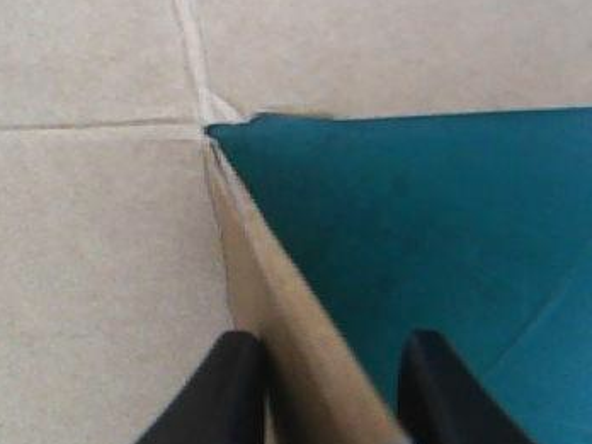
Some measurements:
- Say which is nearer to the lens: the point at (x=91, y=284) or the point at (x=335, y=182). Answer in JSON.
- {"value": "point at (x=335, y=182)"}
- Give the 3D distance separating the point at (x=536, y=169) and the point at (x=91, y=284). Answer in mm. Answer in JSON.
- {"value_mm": 84}
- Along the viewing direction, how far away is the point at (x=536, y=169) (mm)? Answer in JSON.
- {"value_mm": 129}
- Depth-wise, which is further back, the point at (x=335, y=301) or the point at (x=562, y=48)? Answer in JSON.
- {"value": "point at (x=335, y=301)"}
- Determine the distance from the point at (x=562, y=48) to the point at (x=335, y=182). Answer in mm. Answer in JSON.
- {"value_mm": 41}
